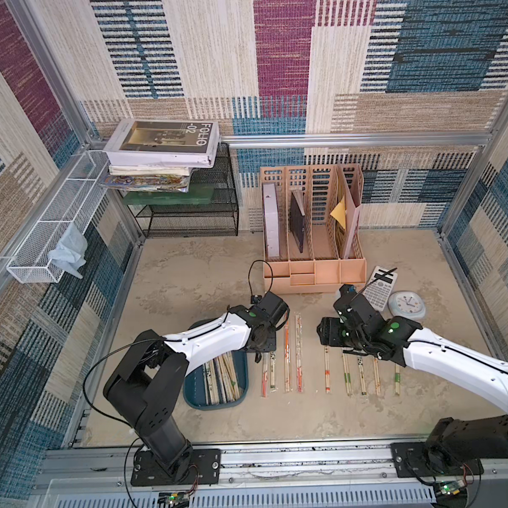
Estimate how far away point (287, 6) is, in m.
0.715
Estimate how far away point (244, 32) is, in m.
0.753
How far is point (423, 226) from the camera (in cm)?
127.6
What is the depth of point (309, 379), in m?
0.880
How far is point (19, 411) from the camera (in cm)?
70.3
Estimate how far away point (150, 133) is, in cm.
87.3
